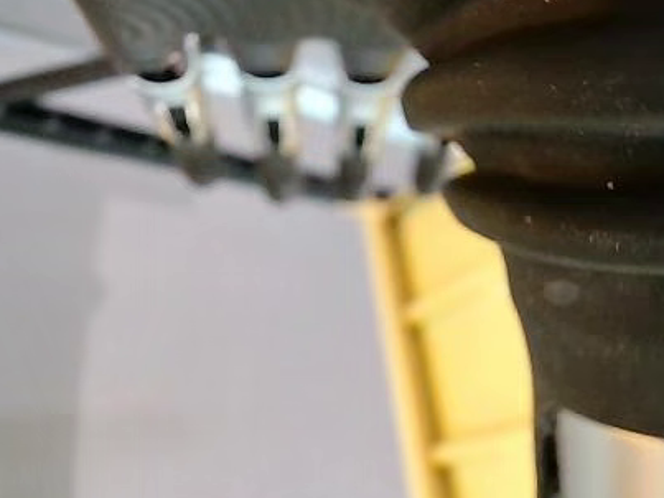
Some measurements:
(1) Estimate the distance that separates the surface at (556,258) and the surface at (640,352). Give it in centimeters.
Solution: approximately 2.0cm
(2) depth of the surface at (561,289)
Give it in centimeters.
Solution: approximately 7.1cm
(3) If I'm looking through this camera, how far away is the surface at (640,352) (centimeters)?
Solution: approximately 7.0cm
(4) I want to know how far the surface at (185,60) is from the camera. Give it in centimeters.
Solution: approximately 11.8cm
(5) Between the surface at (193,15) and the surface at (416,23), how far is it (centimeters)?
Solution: approximately 4.1cm
